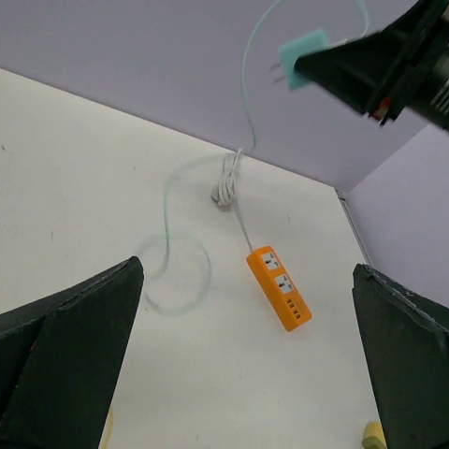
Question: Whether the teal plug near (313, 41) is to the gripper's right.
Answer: Yes

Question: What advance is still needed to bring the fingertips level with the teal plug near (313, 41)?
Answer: Moving straight along its axis, the tool tip reaches the level of the teal plug near (313, 41) after 24.8 centimeters.

